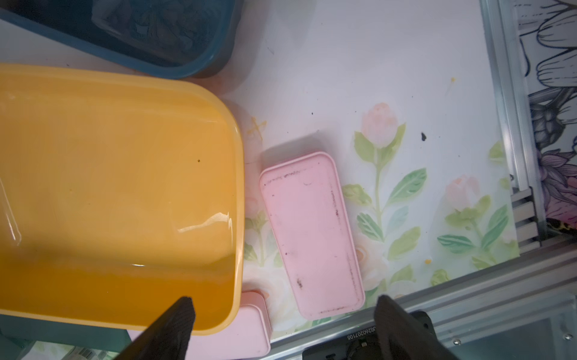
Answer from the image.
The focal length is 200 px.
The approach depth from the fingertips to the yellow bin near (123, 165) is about 17 cm.
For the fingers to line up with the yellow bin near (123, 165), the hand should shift 20 cm left.
